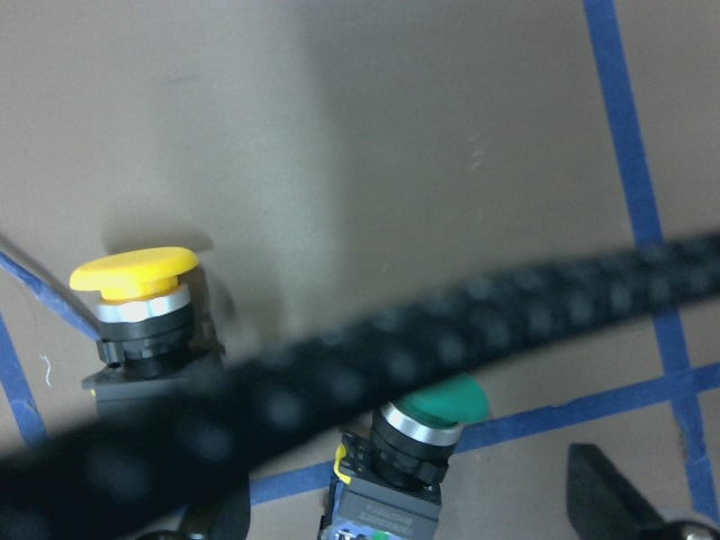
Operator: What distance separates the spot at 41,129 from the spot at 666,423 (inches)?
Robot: Close to 10.1 inches.
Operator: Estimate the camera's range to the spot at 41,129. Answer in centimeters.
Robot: Depth: 18.7 centimeters.
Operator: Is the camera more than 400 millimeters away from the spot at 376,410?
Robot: No
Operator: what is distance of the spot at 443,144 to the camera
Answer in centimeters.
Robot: It's roughly 18.5 centimeters from the lens.
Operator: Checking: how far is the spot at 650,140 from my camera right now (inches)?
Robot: Maybe 7.2 inches.
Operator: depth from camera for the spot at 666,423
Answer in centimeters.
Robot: I'd say 19.9 centimeters.
